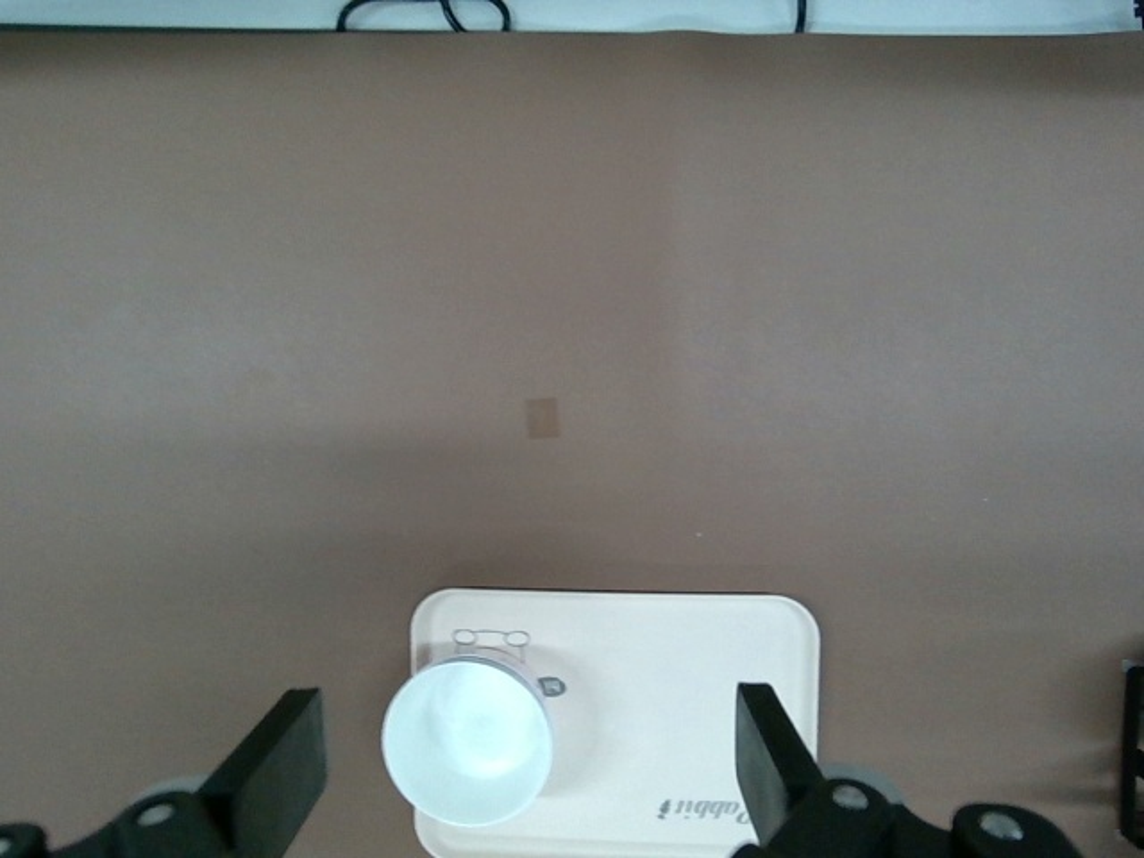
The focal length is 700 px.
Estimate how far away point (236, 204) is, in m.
0.528
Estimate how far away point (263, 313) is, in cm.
53.2
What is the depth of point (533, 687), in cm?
49.3
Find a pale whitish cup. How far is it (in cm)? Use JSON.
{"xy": [467, 731], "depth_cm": 52.4}
